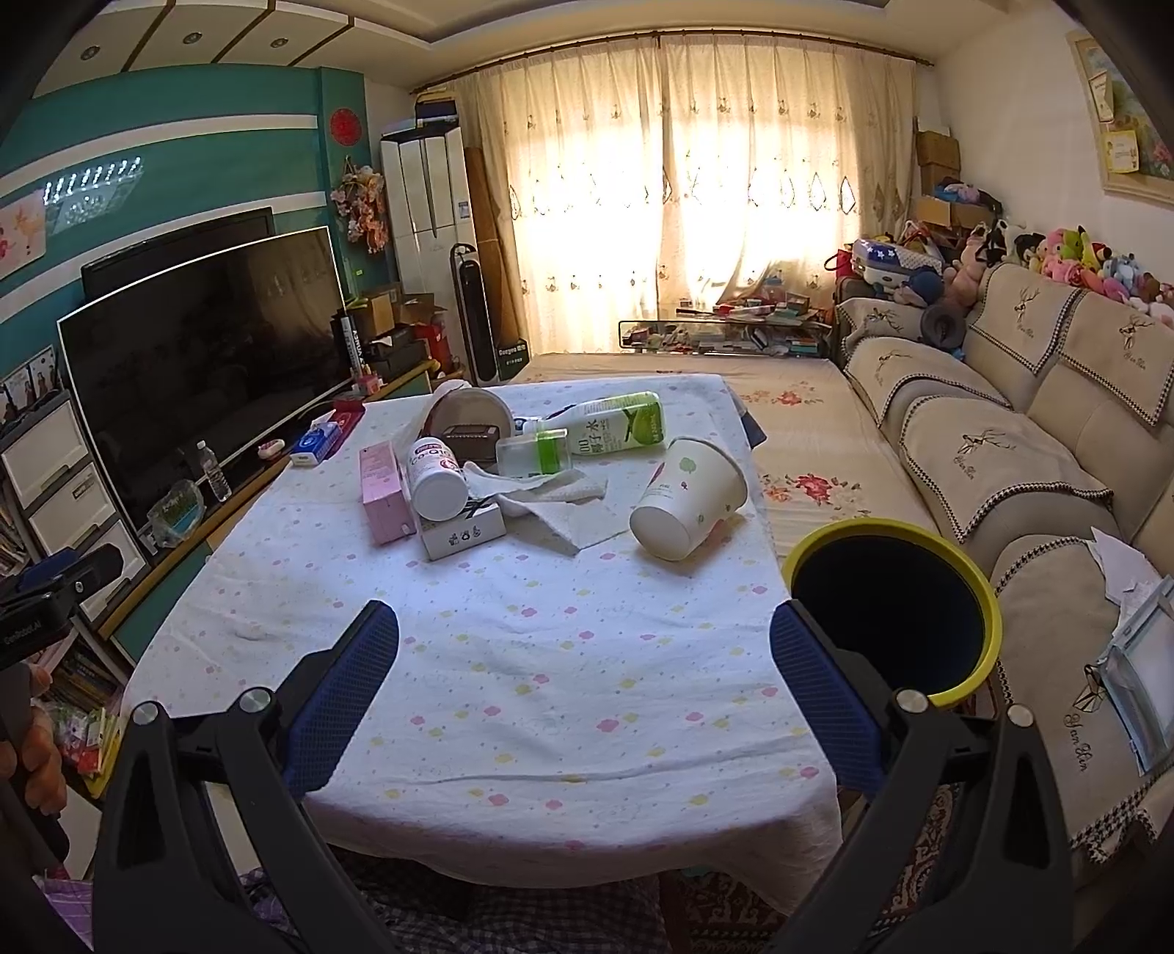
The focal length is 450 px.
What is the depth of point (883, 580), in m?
0.409
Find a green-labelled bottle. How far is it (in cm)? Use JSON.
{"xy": [613, 426], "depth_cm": 47.0}
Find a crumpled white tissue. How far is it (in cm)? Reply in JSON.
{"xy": [562, 503], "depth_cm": 39.9}
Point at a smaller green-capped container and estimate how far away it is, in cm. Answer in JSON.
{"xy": [534, 452], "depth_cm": 42.9}
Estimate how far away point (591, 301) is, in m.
2.859
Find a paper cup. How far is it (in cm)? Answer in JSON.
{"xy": [687, 500], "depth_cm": 32.5}
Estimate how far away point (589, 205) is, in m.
2.525
